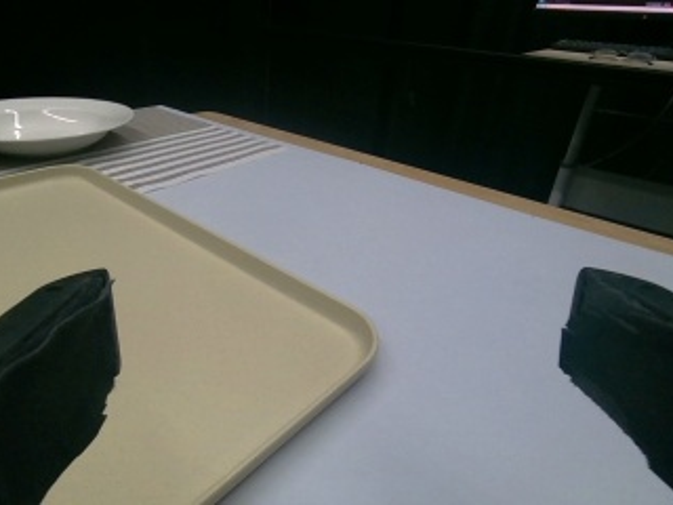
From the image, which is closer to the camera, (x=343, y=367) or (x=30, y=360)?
(x=30, y=360)

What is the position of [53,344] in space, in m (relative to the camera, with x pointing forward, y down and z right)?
(0.062, 0.013, -0.041)

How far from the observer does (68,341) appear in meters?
0.065

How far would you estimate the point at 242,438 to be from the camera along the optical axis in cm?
19.7

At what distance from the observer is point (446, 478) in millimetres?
196

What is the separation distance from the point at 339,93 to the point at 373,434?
1.201 metres

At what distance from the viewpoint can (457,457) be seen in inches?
8.12

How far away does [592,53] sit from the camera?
1153 mm

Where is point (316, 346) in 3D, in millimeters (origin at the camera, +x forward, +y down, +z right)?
(255, 52, -12)

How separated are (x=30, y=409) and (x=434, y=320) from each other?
257mm

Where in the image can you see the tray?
(11, 253)

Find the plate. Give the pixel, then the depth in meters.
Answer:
(30, 120), 0.540 meters

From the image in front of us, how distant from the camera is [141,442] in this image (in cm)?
18.9

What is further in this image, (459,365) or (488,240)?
(488,240)

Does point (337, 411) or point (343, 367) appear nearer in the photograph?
point (337, 411)

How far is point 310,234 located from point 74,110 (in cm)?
41.3

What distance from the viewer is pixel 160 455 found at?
0.185m

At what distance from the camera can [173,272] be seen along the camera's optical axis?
0.304 m
